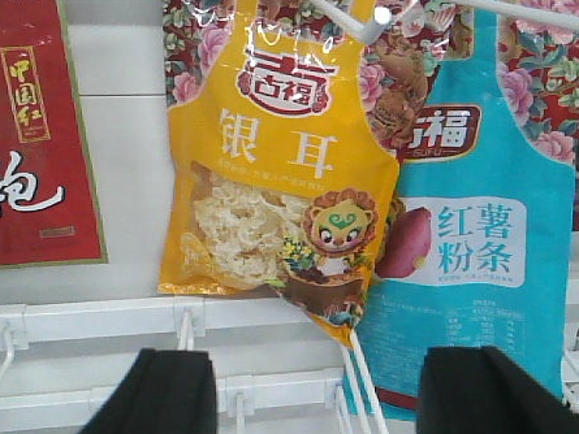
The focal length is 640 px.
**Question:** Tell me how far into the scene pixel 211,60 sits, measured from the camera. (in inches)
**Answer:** roughly 17.9 in

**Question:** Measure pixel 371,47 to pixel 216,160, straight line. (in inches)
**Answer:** roughly 5.6 in

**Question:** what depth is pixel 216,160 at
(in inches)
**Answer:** roughly 18.9 in

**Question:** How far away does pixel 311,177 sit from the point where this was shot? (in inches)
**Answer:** roughly 18.0 in

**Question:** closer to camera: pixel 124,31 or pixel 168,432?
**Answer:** pixel 168,432

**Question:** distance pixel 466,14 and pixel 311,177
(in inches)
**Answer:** roughly 5.8 in

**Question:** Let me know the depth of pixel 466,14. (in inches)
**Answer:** roughly 16.0 in

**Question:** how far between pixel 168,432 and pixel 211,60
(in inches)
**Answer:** roughly 15.5 in

